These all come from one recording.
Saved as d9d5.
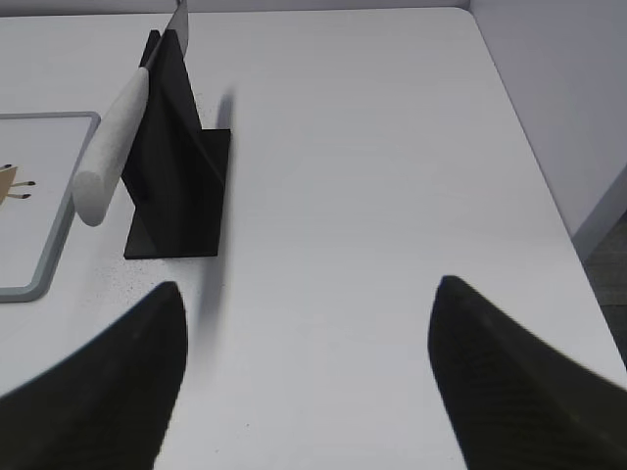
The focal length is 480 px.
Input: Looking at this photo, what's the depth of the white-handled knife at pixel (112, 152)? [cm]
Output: About 27.8 centimetres.
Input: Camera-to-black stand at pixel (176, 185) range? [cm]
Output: About 38.9 centimetres.
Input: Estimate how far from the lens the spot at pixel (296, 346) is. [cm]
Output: About 35.4 centimetres.
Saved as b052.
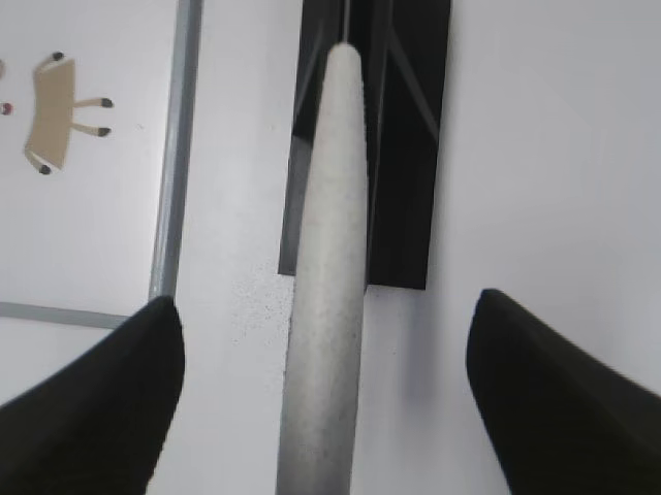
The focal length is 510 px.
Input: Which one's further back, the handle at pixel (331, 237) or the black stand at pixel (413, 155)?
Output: The black stand.
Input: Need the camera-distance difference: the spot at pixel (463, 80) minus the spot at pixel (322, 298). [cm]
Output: About 14.1 centimetres.
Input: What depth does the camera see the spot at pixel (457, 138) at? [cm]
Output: About 26.5 centimetres.
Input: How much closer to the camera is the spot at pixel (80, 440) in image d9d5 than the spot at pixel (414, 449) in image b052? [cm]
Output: 19.2 centimetres.
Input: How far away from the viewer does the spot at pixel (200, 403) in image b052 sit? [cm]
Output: About 26.9 centimetres.
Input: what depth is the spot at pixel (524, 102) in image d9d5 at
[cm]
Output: About 49.3 centimetres.
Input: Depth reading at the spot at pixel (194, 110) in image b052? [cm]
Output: About 27.7 centimetres.
